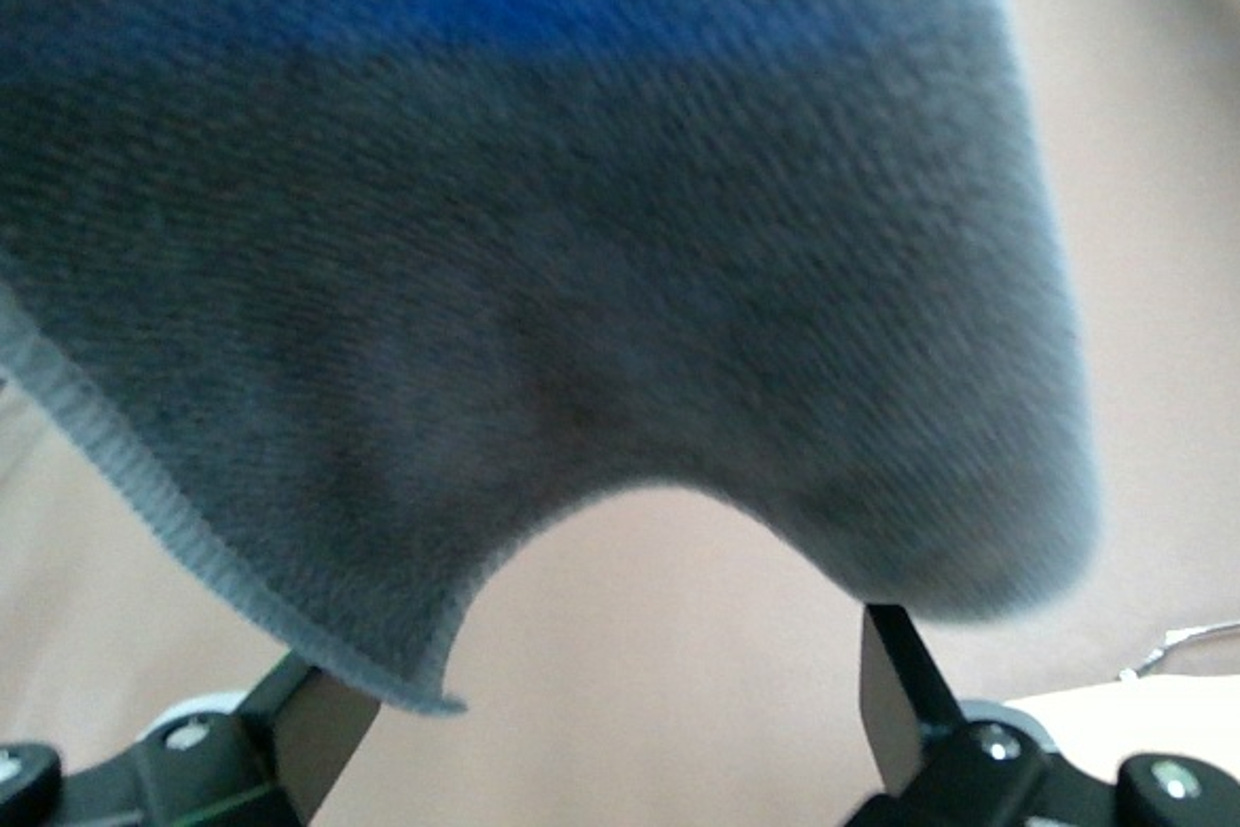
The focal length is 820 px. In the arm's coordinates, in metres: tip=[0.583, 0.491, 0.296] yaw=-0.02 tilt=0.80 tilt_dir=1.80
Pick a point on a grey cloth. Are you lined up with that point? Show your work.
Grey cloth: pixel (481, 172)
Where the gripper would land if lowered straight down: (812, 800)
Offset right in the image ≈ 0.003 m
Offset up in the image ≈ 0.039 m
Image right, in the arm's axes = (cos(yaw), sin(yaw)) = (cos(-0.02), sin(-0.02)) = (1.000, -0.020)
Image up, in the arm's axes = (-sin(yaw), cos(yaw)) = (0.020, 1.000)
Move = offset right × image right + offset up × image up = 0.003 × (1.000, -0.020) + 0.039 × (0.020, 1.000) = (0.004, 0.039) m
Goal = tip + move = (0.583, 0.491) + (0.004, 0.039) = (0.587, 0.530) m
Length of the move = √(0.004² + 0.039²) = 0.039 m
Lined up (within 0.02 m)? 0.039 ≥ 0.02, so no
